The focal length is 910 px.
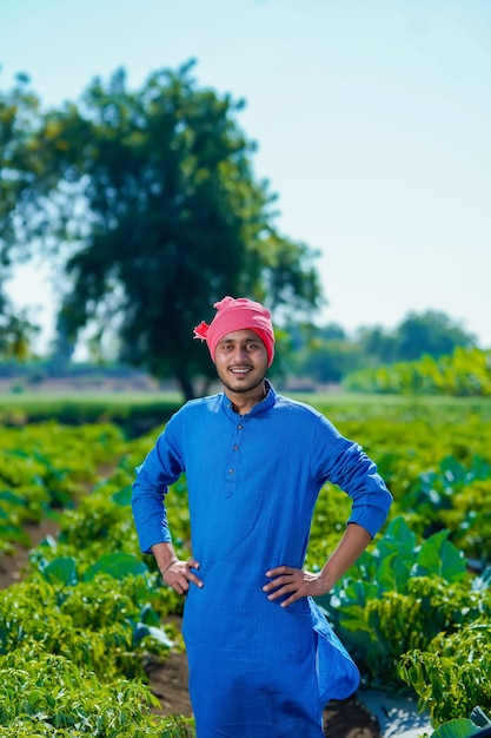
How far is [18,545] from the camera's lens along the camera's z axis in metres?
9.15

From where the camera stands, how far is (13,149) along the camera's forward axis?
3559 cm

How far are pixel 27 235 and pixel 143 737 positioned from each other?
34775 mm

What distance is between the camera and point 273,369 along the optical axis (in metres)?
35.8

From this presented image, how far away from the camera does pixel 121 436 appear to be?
818 inches

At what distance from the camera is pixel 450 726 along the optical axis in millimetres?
2883

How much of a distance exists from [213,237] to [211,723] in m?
28.2

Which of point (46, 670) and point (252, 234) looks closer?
point (46, 670)

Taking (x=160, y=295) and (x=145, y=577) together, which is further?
(x=160, y=295)

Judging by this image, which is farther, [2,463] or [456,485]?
[2,463]

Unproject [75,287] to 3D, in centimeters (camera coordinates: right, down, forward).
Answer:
(-594, -287, 3189)

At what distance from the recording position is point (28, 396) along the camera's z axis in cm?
6012

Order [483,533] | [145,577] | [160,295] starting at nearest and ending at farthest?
1. [145,577]
2. [483,533]
3. [160,295]

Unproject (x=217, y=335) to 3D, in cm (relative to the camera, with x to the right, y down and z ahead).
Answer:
(-9, -11, 293)

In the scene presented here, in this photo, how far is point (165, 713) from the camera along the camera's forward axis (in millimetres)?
4336

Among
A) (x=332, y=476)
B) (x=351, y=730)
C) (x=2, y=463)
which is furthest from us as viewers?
(x=2, y=463)

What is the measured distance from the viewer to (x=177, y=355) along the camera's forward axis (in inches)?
1233

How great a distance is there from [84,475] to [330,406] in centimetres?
2173

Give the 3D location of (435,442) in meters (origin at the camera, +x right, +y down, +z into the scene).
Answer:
(2.84, 1.10, 13.66)

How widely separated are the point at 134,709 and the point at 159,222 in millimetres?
28385

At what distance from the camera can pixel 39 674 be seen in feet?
10.4

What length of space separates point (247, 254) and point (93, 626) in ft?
90.4

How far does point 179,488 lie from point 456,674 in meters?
5.95
